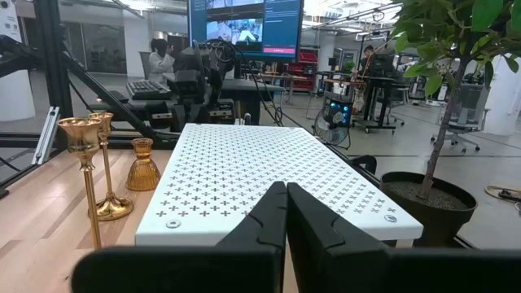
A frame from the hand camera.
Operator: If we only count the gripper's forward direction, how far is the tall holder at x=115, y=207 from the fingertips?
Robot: 10.5 inches
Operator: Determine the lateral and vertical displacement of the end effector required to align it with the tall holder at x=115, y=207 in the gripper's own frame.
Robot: left 9.8 inches and down 7.2 inches
